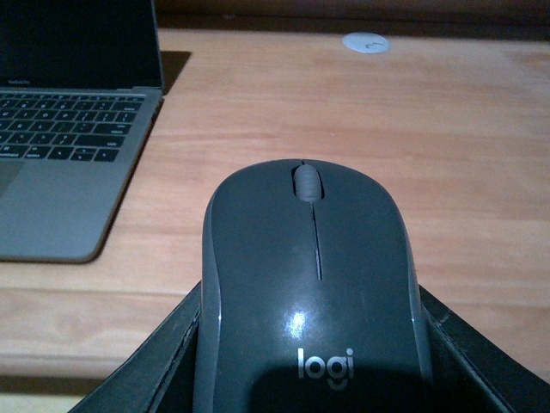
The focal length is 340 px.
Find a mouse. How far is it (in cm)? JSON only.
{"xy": [312, 322], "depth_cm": 7.1}
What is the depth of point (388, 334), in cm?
7.1
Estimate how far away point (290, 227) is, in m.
0.085
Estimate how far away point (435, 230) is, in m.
0.256
